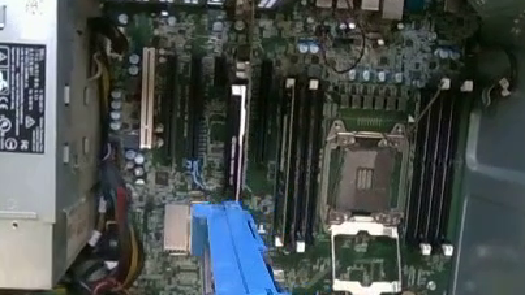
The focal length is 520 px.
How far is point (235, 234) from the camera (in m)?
0.200
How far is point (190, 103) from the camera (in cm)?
46.0
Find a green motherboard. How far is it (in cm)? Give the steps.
Position in the image: (370, 74)
Opposite edges: (123, 157), (462, 161)
Size in pixels = sqrt((462 - 123)**2 + (161 - 157)**2) = 339 px
True size ~ 31.0 cm
Distance from the camera = focal length * true size / size in pixels = 520 * 31.0 / 339 = 47.6 cm
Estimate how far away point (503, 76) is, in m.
0.425
